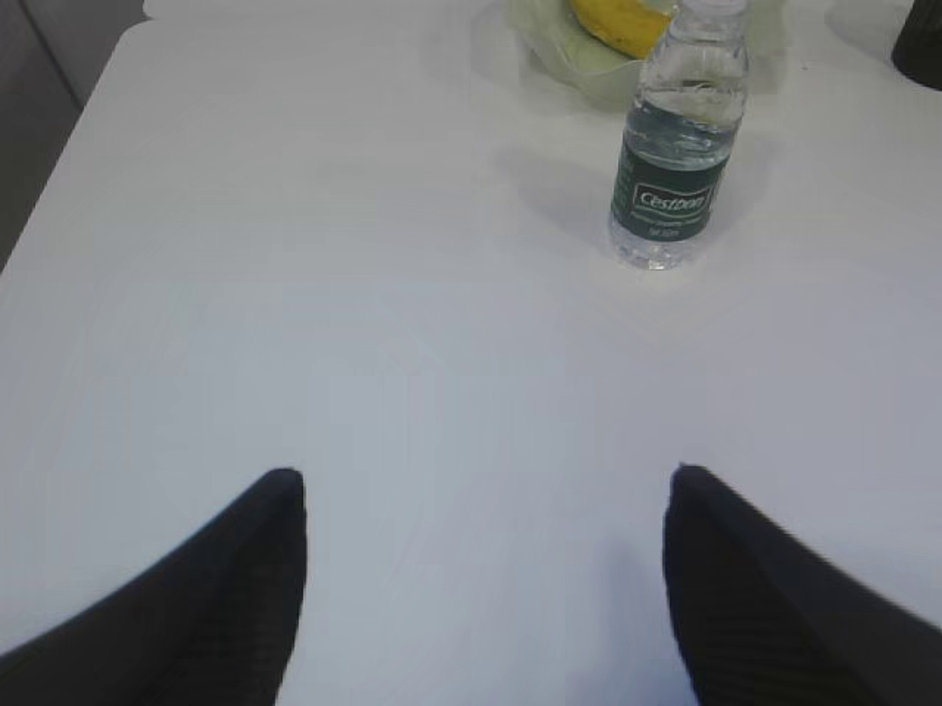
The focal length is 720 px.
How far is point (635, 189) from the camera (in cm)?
41.2
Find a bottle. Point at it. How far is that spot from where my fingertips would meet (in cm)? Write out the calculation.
Where the fingertips would meet: pixel (484, 519), depth ≈ 12.0 cm
Bottle: pixel (685, 116), depth ≈ 36.4 cm
Forward = object depth - fingertip depth = 36.4 - 12.0 = 24.4 cm
Right of the fingertips ≈ 10.5 cm
Down from the fingertips ≈ -13.8 cm
Total distance = sqrt(forward^2 + right^2 + down^2) = sqrt(24.4^2 + 10.5^2 + (-13.8)^2) = 29.9 cm
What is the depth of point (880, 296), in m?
0.427
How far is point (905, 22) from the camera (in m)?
0.566
